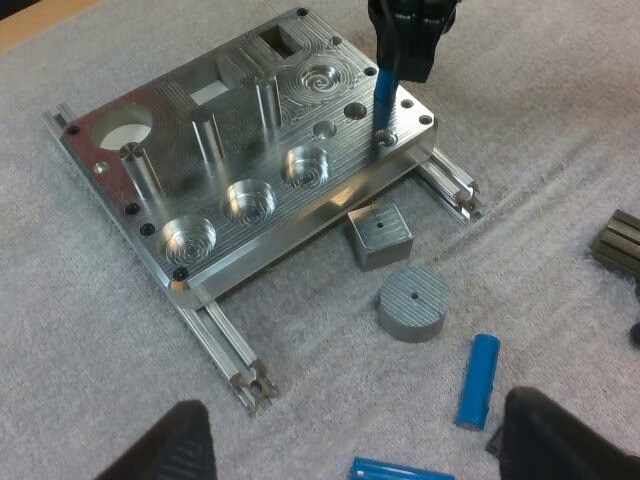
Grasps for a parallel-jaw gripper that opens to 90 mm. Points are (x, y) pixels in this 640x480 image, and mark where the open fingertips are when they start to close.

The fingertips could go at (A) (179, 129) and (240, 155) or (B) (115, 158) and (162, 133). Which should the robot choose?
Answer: A

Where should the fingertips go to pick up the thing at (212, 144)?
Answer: [[183, 149], [234, 137]]

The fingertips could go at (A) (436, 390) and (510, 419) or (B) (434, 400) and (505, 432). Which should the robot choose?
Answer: A

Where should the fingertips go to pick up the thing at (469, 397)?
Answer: [[448, 374], [506, 393]]

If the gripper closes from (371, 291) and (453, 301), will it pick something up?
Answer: Yes

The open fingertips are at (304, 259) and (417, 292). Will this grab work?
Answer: No

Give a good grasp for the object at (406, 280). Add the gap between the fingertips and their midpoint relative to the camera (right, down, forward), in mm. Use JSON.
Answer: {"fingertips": [[365, 298], [458, 319]], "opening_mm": 70, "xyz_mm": [58, 43, 449]}

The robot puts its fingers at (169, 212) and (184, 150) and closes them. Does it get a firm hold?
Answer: No

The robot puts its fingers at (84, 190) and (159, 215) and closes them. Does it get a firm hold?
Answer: No

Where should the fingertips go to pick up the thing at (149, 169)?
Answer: [[117, 189], [169, 168]]

